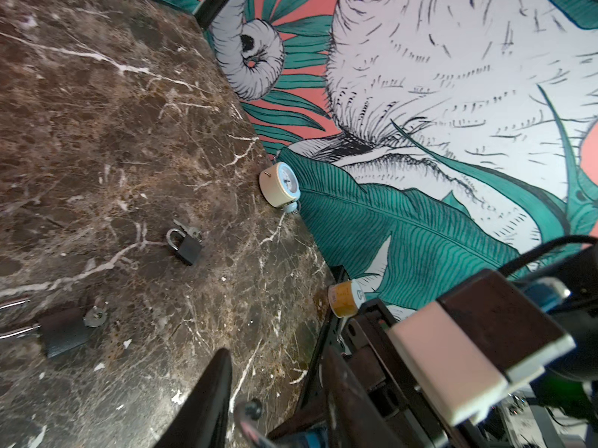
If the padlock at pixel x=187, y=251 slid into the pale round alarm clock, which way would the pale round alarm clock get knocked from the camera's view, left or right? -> right
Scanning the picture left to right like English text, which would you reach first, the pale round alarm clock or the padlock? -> the padlock
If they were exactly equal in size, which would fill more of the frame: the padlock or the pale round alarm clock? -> the padlock
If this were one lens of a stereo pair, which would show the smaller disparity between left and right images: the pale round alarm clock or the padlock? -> the pale round alarm clock
